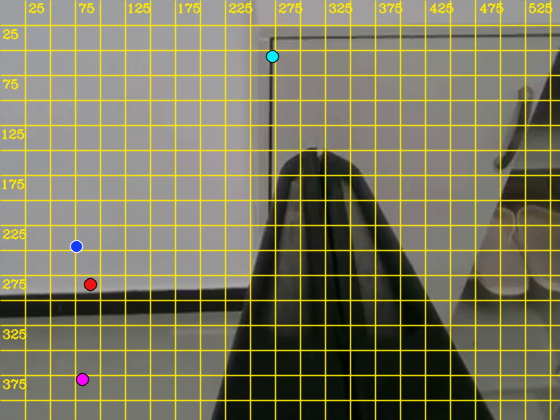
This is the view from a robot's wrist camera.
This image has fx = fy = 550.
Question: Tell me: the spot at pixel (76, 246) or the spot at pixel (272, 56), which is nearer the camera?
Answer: spot at pixel (272, 56)

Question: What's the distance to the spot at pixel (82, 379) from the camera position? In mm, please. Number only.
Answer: 1154

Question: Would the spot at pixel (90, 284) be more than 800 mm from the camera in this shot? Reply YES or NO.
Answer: YES

